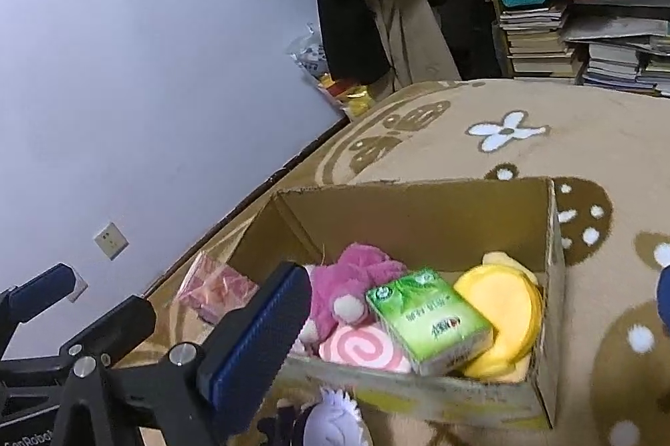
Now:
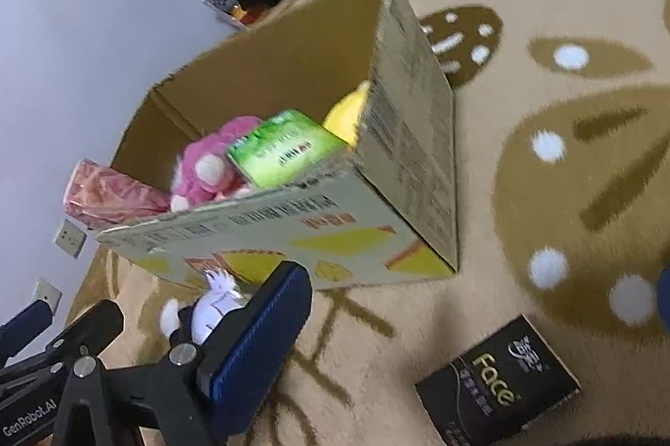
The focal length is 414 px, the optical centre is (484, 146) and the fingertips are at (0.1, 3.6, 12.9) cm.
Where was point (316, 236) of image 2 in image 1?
[463, 402]
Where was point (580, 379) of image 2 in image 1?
out of view
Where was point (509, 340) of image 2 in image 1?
out of view
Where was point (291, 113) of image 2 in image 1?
[432, 275]
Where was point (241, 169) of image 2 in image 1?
[387, 321]
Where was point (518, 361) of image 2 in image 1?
out of view
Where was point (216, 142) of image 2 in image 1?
[349, 278]
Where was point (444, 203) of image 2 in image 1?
[555, 378]
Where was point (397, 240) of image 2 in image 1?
[527, 412]
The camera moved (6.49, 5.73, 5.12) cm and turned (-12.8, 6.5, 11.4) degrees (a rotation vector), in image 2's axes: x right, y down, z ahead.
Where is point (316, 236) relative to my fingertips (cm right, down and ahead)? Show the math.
Match in image 1: (463, 402)
Lens distortion: too large to triangulate
Depth by eye ≈ 17.3 cm
Right of the camera ≈ -7.6 cm
Down from the camera ≈ 4.1 cm
From the fingertips = (right, down, depth) - fingertips = (-7.6, 4.1, 17.3) - (0.1, 3.6, 12.9) = (-7.7, 0.5, 4.4) cm
Between the fingers? no
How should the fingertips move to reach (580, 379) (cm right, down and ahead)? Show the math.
Match in image 1: out of view, so can't triangulate
Depth by eye ≈ 16.7 cm
Right of the camera ≈ 4.5 cm
Down from the camera ≈ 10.9 cm
From the fingertips = (right, down, depth) - fingertips = (4.5, 10.9, 16.7) - (0.1, 3.6, 12.9) = (4.4, 7.3, 3.8) cm
Between the fingers? no
